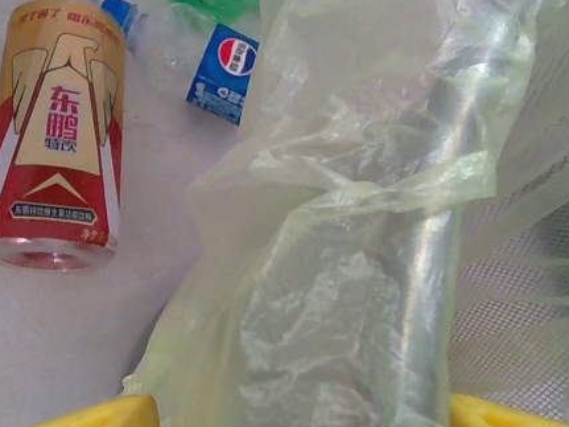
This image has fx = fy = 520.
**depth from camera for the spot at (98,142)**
Looks like 27.2 centimetres.

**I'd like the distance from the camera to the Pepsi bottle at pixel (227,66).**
33.4 centimetres.

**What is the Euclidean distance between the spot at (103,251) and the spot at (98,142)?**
They're about 5.7 centimetres apart.

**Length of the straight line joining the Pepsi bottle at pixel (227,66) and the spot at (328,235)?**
Estimated: 27.4 centimetres.

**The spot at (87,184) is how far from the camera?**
Roughly 26.1 centimetres.

